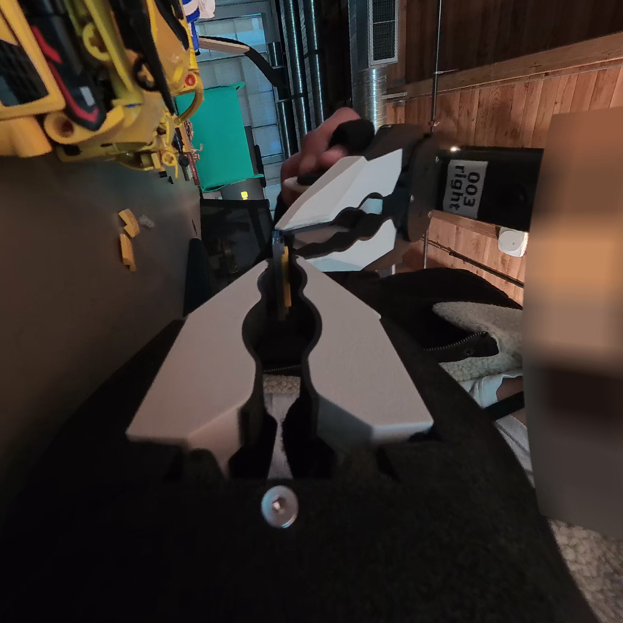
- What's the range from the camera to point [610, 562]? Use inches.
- ~7.6 inches
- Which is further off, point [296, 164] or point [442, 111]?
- point [442, 111]
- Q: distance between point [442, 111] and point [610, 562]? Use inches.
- ~168.0 inches
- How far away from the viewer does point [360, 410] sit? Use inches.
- ~2.8 inches
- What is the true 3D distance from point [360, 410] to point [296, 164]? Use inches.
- ~7.8 inches
